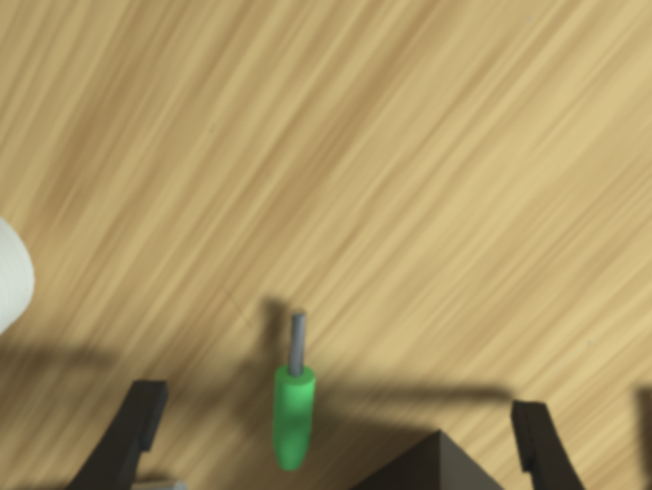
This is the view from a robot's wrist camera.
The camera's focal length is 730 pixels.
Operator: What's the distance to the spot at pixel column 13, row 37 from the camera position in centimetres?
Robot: 15.9 cm
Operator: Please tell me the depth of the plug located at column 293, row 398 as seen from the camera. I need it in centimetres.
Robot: 17.4 cm
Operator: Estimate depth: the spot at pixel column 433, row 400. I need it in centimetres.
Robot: 18.1 cm
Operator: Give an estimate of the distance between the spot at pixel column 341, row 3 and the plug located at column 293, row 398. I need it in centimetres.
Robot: 8.9 cm
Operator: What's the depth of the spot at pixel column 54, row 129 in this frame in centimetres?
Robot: 16.6 cm
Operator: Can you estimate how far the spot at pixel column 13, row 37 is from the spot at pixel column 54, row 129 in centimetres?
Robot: 2.0 cm
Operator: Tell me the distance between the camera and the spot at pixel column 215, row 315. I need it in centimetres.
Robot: 17.9 cm
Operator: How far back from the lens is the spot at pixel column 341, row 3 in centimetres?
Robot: 14.7 cm
